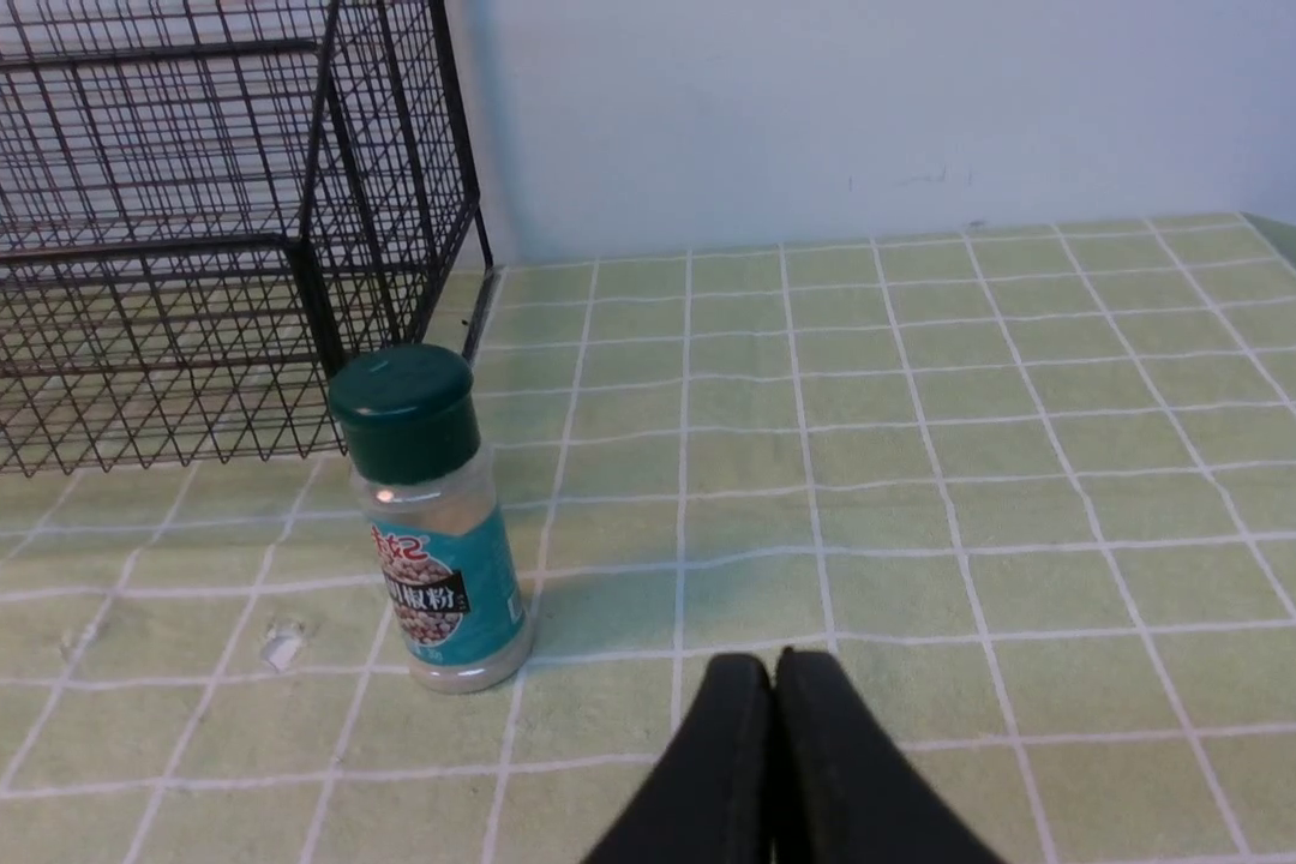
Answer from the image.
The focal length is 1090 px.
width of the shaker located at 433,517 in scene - 3 centimetres
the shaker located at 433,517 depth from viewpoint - 30 centimetres
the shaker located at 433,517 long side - 11 centimetres
